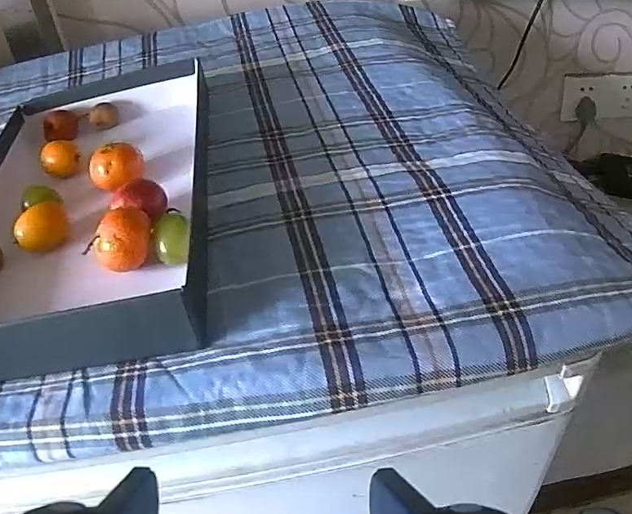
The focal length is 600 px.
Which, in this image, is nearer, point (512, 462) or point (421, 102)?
point (512, 462)

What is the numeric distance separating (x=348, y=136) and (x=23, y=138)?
0.286 meters

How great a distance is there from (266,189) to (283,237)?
0.194 ft

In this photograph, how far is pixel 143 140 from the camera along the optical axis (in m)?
0.479

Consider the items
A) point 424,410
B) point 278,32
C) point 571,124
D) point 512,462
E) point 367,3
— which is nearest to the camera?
point 424,410

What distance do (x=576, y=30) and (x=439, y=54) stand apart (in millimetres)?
408

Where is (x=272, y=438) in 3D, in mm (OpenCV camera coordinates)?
(-21, 88, 286)

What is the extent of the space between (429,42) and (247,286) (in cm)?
42.3

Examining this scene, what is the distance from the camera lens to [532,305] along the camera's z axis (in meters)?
0.296

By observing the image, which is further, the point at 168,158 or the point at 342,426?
the point at 168,158

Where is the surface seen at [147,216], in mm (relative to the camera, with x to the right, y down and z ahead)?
(-104, -27, 368)

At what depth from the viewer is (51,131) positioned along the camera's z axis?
0.495 m

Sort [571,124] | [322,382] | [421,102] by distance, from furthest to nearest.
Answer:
[571,124], [421,102], [322,382]

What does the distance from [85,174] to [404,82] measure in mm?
278

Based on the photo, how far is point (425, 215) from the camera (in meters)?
0.363

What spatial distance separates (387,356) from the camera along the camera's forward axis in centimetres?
28.2

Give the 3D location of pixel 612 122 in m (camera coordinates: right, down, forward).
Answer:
(0.525, -0.250, 0.968)

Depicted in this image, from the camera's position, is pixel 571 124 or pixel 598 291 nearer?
pixel 598 291

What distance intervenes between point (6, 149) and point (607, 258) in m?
0.462

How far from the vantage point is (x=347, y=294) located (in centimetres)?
32.0

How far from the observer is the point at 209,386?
0.915 ft

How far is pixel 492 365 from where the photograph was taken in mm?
280

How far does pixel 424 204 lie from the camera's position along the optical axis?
14.57 inches
